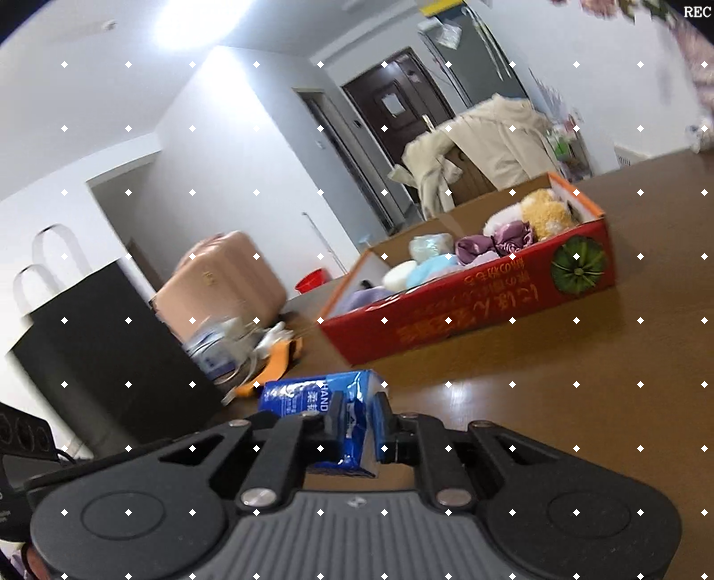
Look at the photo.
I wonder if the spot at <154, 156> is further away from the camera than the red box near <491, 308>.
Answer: yes
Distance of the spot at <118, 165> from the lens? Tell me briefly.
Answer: The depth is 2.42 m.
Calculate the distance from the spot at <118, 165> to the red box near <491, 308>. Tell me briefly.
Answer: Approximately 3.68 m.
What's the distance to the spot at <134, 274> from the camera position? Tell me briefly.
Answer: Looks like 2.44 m.
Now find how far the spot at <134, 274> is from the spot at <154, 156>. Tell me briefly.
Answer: About 1.55 m.
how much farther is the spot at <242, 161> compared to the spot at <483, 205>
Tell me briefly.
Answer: Roughly 2.28 m.
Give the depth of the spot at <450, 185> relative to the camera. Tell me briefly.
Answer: It's 1.03 m away.
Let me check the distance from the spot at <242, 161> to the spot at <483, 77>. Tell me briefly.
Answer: 2.31 m or so.
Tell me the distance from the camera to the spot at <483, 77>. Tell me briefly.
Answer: 2.10 m, roughly.
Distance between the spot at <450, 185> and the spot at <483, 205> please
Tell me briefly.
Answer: Straight line: 0.66 m.
